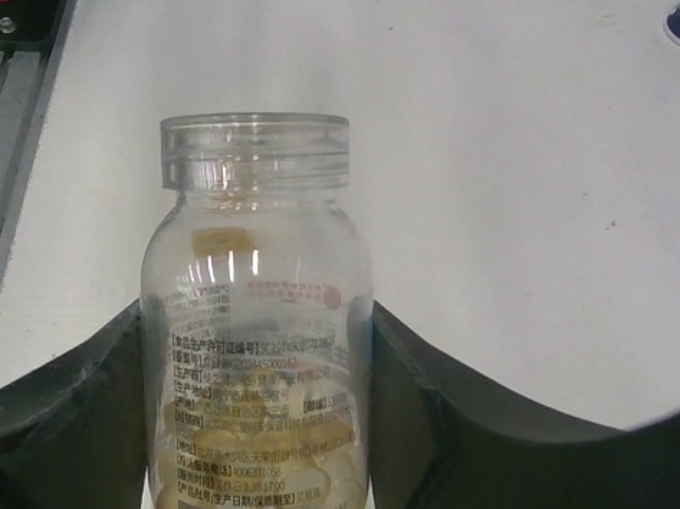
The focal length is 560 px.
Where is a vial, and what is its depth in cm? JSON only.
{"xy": [258, 276], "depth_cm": 10.1}
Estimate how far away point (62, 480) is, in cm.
7.4
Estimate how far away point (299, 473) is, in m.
0.105
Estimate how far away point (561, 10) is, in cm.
50.5
